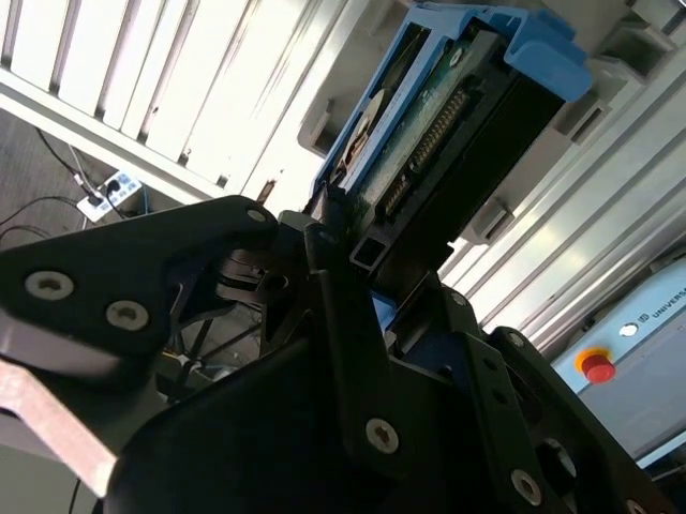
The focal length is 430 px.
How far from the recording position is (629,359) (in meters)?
0.45

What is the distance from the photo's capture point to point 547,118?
103 millimetres

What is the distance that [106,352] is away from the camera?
0.202 ft

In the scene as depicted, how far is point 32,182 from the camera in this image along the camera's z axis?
1328mm

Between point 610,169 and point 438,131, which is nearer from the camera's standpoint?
point 438,131

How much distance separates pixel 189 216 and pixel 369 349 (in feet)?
0.17

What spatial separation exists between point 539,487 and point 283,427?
0.144ft

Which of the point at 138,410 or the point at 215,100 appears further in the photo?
the point at 215,100

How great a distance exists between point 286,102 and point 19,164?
1342 mm

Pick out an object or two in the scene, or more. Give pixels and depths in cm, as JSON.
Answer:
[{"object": "disk", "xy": [449, 117], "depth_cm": 10.9}]

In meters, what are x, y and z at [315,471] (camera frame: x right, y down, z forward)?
(-0.004, 0.032, 0.062)

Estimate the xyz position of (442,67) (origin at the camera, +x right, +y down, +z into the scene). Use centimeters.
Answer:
(3.0, -5.6, 12.6)

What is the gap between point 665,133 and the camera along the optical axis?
1.193 feet

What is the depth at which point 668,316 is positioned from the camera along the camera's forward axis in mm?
416

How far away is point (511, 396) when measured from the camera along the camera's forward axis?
3.49 inches

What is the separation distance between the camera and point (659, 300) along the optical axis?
1.337ft

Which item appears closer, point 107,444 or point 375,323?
point 107,444

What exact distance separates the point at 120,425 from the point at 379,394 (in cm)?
4.0
